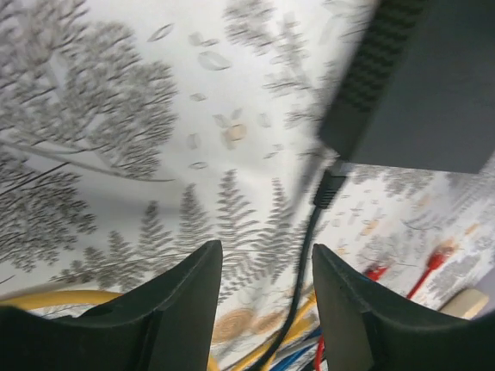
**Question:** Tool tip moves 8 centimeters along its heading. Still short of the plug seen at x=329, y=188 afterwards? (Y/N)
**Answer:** N

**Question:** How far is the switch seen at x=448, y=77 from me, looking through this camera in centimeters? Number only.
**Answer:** 15.7

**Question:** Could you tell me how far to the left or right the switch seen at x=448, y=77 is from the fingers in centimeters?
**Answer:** right 8.5

